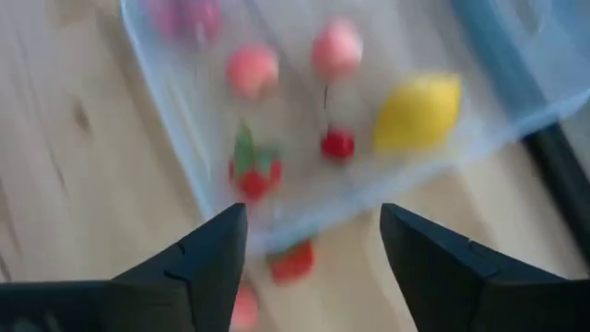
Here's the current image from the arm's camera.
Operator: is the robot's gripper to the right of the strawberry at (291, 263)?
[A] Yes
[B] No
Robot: A
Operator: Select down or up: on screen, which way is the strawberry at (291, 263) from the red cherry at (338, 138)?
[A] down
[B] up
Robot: A
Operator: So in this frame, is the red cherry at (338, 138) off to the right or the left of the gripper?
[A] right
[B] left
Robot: A
